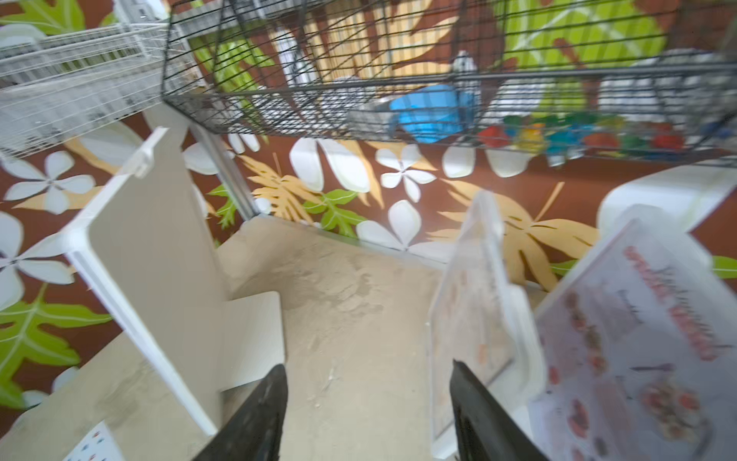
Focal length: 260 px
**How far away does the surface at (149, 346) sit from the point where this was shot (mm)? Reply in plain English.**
Close to 220 mm.

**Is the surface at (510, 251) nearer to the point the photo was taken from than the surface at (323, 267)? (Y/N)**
Y

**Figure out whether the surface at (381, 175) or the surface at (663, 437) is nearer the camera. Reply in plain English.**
the surface at (663, 437)

